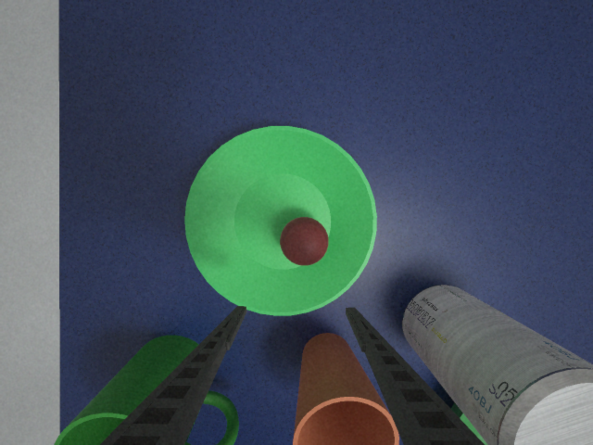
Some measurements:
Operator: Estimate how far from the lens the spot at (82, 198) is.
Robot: It's 19.7 cm away.
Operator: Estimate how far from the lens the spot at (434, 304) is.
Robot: It's 19.1 cm away.
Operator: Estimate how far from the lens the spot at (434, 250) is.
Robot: It's 21.2 cm away.
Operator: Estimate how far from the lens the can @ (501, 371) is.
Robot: It's 12.5 cm away.
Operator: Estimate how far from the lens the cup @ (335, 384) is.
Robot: It's 15.2 cm away.
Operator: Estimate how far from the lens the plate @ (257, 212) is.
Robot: It's 19.9 cm away.
